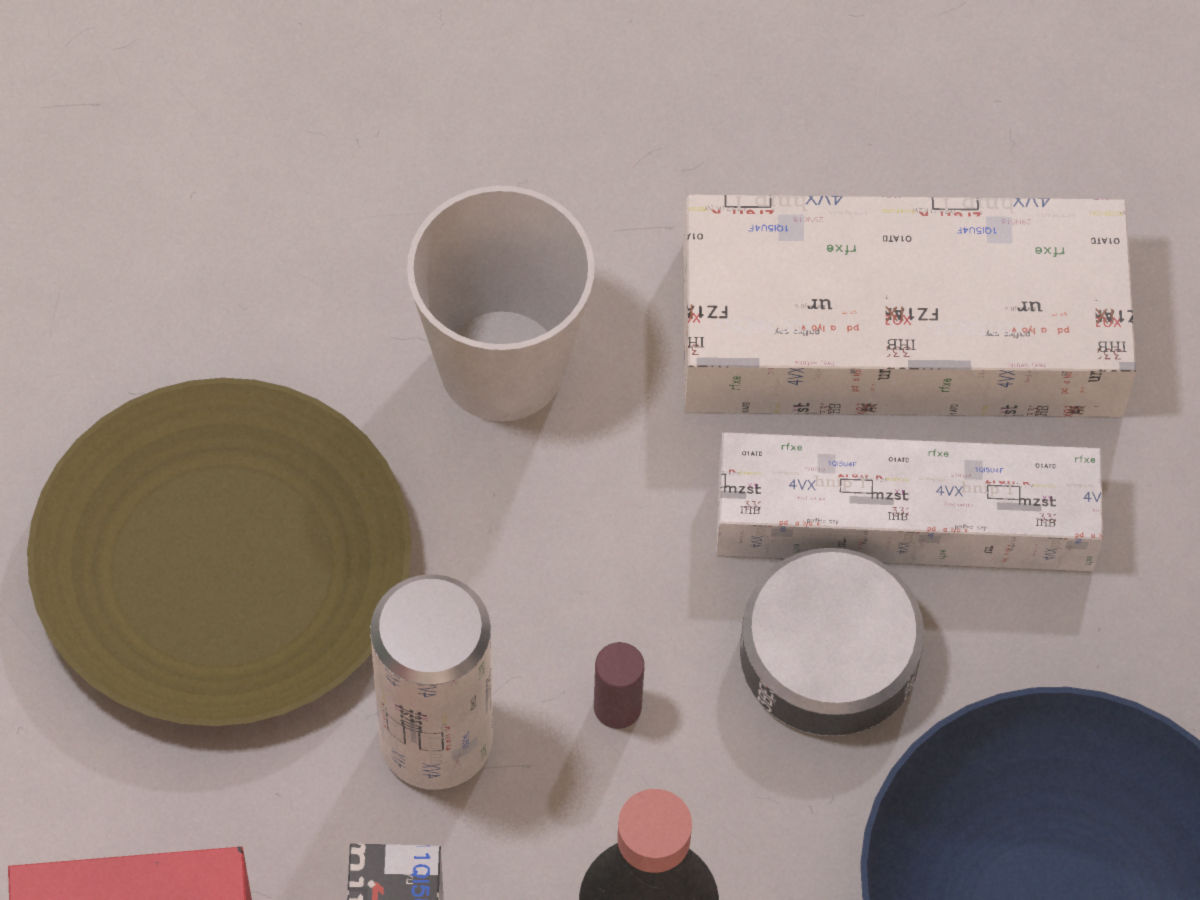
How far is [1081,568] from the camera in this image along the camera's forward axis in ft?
6.495

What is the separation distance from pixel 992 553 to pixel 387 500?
0.289 meters

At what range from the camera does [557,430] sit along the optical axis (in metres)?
2.012

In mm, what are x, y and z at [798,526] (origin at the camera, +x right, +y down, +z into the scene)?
(94, 36, 1950)

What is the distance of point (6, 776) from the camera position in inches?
75.89

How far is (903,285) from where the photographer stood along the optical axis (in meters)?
1.994

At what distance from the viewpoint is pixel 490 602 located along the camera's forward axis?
197.1cm

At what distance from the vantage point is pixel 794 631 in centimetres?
192.8

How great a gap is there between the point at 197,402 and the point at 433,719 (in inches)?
9.35

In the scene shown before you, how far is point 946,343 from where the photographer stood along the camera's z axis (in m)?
1.980

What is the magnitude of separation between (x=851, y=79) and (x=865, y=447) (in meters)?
0.231

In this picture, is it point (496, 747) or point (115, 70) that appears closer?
point (496, 747)

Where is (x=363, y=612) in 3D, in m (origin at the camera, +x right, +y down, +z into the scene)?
(-0.112, 0.077, 1.950)

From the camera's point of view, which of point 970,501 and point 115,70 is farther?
point 115,70

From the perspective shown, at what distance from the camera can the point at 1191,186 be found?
2078 millimetres

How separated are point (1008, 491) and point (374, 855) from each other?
39.2 cm

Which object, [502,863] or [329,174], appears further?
[329,174]
